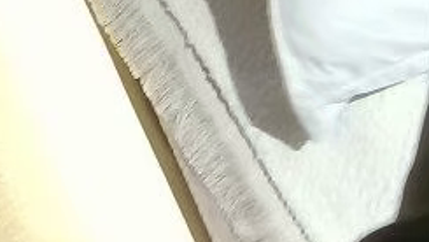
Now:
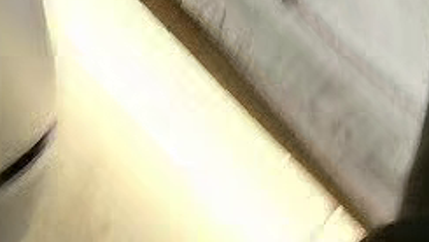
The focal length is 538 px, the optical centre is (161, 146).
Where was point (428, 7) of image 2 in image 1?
[332, 164]
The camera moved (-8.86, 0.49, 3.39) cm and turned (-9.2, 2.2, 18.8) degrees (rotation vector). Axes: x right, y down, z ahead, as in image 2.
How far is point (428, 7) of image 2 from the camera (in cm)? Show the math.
In image 1: (332, 164)
Lens distortion: too large to triangulate
Estimated depth ~ 40.4 cm
